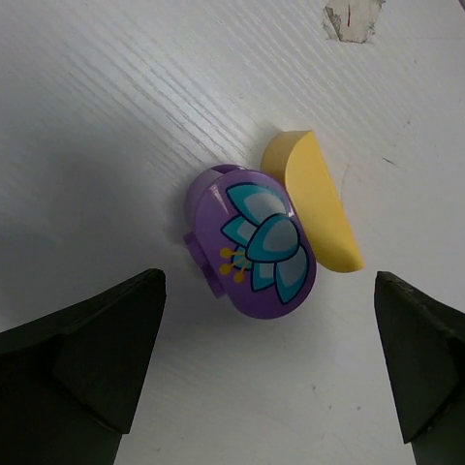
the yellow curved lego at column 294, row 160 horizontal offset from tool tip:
1.0 centimetres to the right
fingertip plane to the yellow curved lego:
3.3 centimetres
